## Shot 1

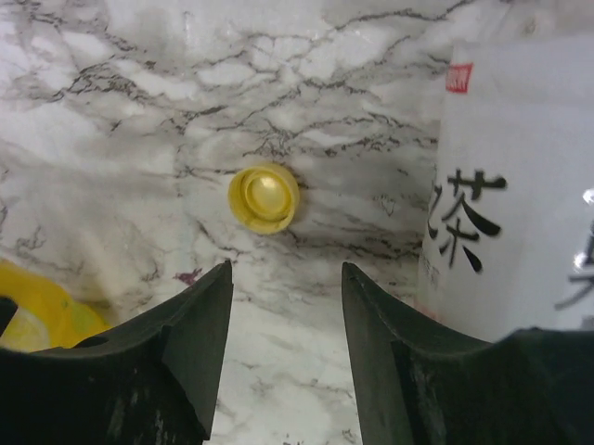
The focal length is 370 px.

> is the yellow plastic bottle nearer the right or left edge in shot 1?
left
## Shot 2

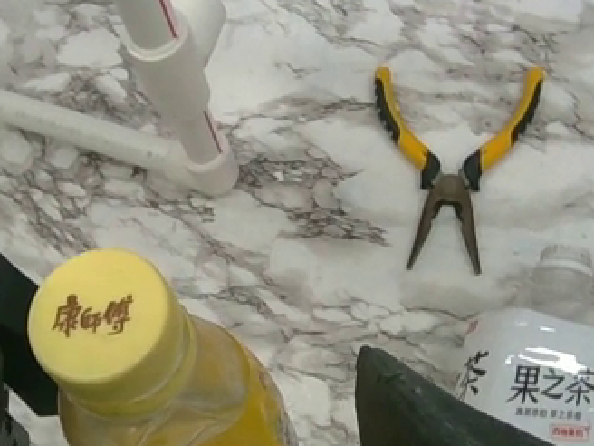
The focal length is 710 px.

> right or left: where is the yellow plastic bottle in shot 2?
left
